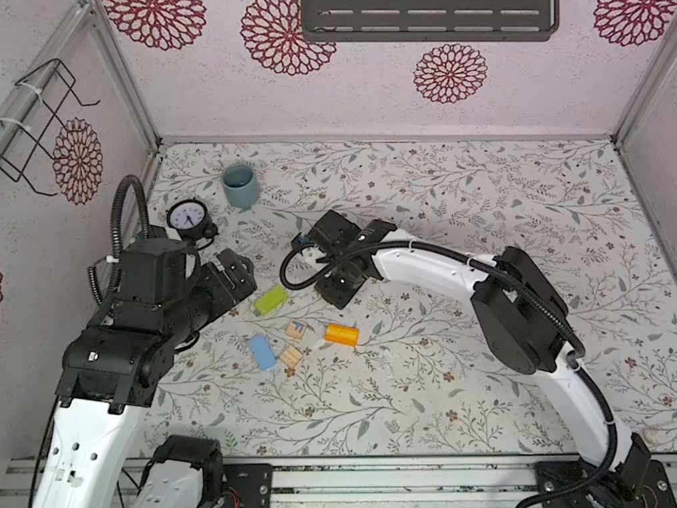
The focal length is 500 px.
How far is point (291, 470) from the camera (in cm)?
78.4
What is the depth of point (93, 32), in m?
1.01
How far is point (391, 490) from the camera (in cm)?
76.6
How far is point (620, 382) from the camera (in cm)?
86.5
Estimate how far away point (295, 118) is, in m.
1.24
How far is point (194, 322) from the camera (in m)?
0.58
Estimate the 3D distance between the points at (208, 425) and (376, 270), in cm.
40.2
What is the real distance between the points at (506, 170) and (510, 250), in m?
0.61
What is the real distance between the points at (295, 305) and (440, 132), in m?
0.59
